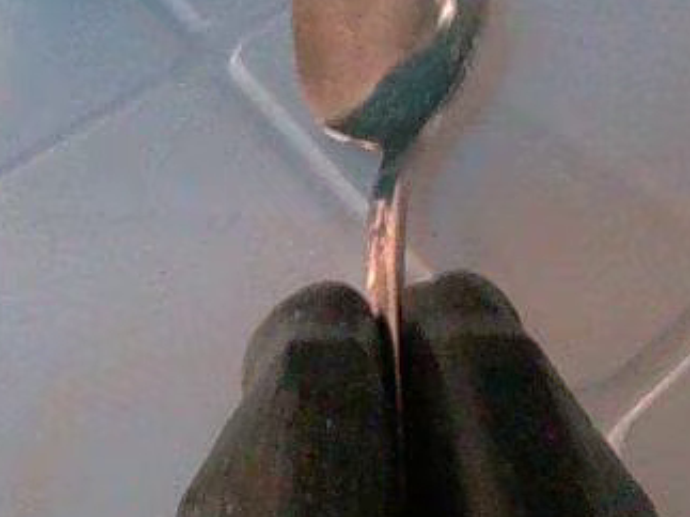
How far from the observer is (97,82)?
168 millimetres

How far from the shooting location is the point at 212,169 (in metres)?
0.15

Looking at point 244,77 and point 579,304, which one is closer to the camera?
point 579,304

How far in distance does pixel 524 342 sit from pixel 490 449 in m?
0.02

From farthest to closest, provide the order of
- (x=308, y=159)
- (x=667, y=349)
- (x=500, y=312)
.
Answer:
(x=308, y=159) > (x=667, y=349) > (x=500, y=312)

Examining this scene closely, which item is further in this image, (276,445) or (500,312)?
(500,312)

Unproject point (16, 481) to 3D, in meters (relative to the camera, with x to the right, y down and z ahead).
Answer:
(-0.044, 0.030, 0.112)

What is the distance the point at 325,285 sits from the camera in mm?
97

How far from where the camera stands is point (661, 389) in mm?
110

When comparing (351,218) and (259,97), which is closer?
(351,218)

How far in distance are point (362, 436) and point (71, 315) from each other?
74mm

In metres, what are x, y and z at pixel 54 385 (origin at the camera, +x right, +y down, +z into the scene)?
(-0.042, 0.018, 0.121)

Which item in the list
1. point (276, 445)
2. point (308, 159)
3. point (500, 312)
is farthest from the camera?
point (308, 159)

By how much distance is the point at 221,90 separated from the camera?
0.527 ft

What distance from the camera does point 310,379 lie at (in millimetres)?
74

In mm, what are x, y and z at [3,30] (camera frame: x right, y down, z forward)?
(-76, -51, 187)

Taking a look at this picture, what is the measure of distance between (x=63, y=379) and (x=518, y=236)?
6.9 centimetres

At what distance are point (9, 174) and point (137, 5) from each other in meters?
0.05

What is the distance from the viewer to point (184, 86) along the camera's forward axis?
163mm

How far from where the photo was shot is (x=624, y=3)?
0.16 meters

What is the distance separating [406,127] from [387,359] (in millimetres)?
48

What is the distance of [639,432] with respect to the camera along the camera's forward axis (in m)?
0.11
